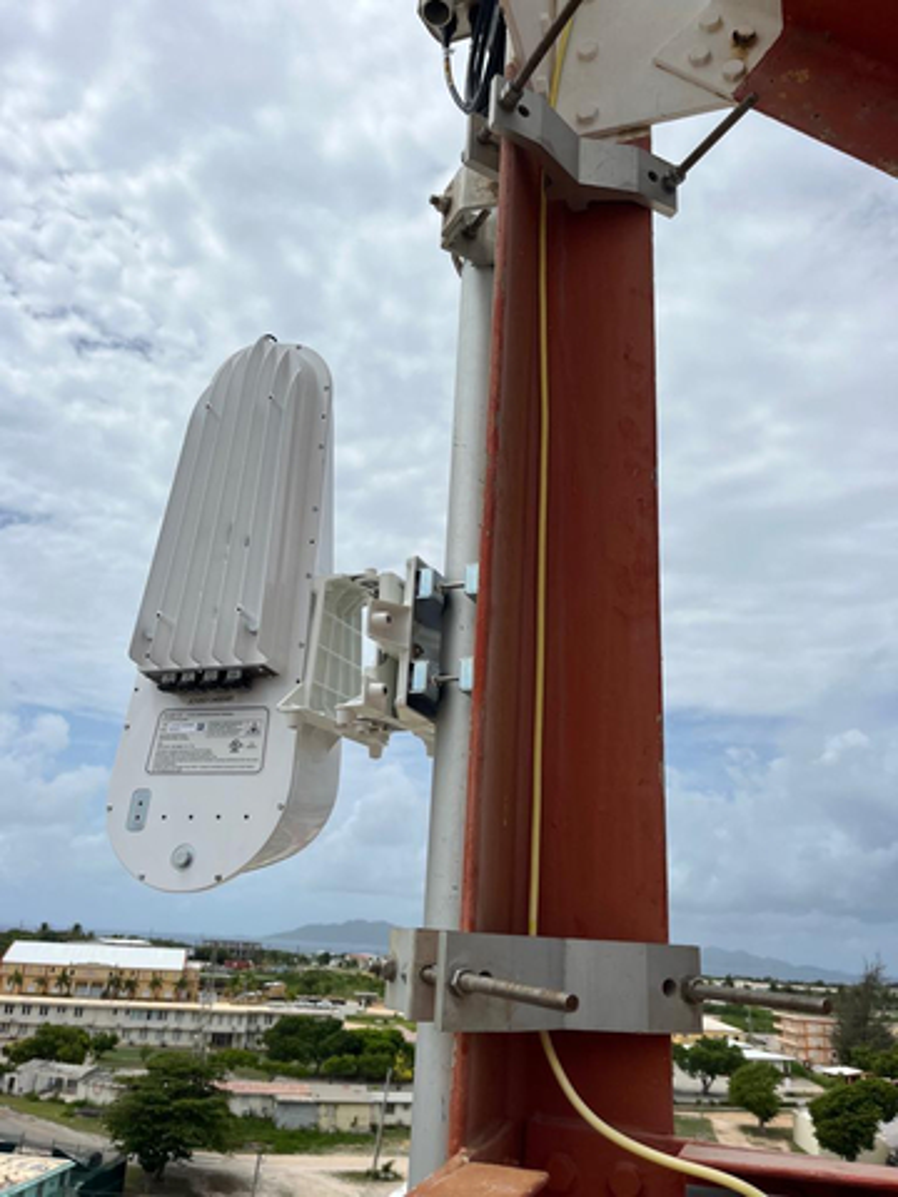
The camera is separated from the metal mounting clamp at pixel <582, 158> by 1.359 metres.
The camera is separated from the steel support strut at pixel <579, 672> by 1.215 metres.
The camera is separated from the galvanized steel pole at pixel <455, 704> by 1.472 metres.
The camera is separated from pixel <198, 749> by 2.094 metres.
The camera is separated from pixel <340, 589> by 2.090 metres.
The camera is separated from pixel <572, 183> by 1.350 metres.
